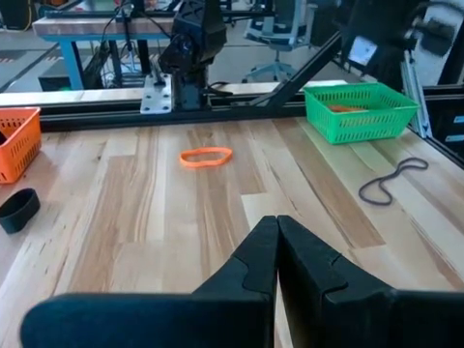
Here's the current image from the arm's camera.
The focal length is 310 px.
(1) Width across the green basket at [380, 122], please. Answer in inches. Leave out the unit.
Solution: 6.4
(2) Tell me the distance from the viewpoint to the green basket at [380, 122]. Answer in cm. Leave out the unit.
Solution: 47.2
